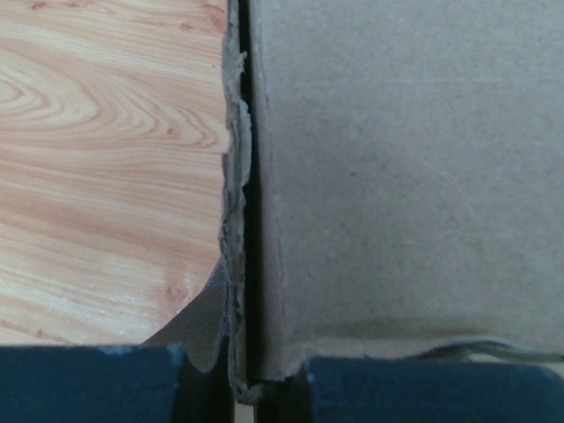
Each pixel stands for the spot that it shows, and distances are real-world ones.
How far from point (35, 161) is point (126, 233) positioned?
6.9cm

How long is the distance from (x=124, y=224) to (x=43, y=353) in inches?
8.30

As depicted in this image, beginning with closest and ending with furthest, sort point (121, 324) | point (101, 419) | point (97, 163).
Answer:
point (101, 419), point (121, 324), point (97, 163)

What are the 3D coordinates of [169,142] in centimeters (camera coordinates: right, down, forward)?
(-6.5, -3.9, 24.9)

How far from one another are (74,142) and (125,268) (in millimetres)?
80

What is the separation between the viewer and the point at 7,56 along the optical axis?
0.834 feet

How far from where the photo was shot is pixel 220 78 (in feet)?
0.867

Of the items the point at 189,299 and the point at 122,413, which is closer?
the point at 122,413

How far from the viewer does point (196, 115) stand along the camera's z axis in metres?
0.255

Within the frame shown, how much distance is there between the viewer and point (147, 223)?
233 mm

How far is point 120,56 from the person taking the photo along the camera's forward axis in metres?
0.262

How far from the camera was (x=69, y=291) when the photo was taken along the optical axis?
0.218 meters

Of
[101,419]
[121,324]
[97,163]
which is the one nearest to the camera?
[101,419]

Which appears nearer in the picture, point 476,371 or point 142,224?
point 476,371

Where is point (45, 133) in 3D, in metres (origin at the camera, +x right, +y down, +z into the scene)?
(-0.136, -0.045, 0.242)

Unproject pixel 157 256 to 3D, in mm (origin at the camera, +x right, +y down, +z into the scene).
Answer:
(-67, 24, 228)

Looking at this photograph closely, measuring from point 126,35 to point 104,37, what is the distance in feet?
0.045

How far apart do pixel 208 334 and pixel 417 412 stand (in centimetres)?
5.7

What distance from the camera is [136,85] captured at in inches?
10.13

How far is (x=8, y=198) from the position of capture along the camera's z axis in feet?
0.750

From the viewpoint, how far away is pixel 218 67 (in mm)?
266

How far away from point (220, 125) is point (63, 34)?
11.7 centimetres
